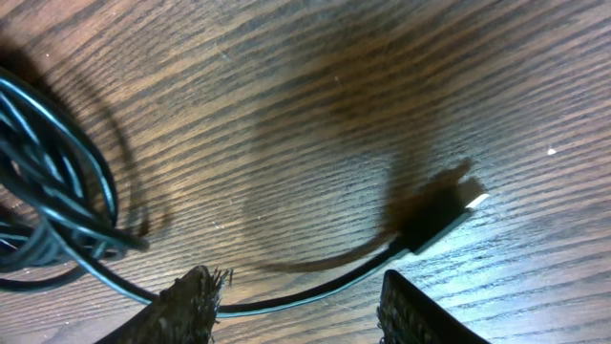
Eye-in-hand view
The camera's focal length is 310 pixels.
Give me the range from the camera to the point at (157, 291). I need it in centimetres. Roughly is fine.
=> 16 centimetres.
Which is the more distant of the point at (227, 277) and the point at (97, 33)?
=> The point at (227, 277).
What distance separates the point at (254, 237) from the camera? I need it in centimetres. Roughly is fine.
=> 13 centimetres.
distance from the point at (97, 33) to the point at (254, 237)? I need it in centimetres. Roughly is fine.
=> 9 centimetres.
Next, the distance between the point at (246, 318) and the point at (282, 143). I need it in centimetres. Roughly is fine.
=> 10 centimetres.
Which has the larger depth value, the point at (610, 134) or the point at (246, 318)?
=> The point at (246, 318).
